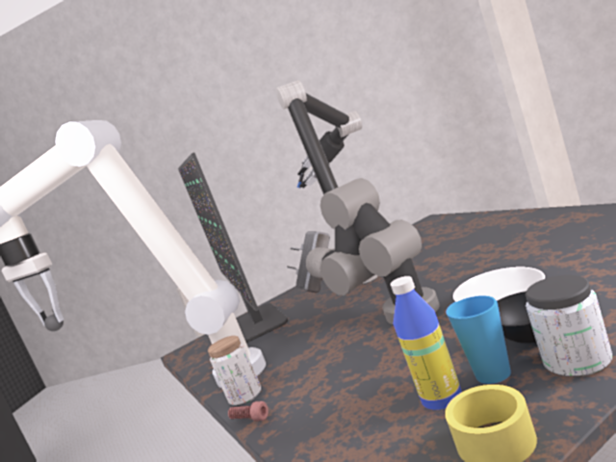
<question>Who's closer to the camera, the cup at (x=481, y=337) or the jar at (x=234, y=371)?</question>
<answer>The cup is nearer the lens.</answer>
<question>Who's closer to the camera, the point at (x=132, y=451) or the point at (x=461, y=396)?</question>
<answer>The point at (x=461, y=396) is nearer the lens.</answer>
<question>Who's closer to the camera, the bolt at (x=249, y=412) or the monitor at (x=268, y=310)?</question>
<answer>The bolt is nearer the lens.</answer>
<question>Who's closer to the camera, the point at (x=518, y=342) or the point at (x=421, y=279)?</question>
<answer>The point at (x=518, y=342) is nearer the lens.</answer>
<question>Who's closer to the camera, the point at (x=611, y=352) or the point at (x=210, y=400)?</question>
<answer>The point at (x=611, y=352) is nearer the lens.</answer>
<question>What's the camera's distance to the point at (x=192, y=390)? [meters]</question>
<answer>Estimated at 1.095 metres.</answer>
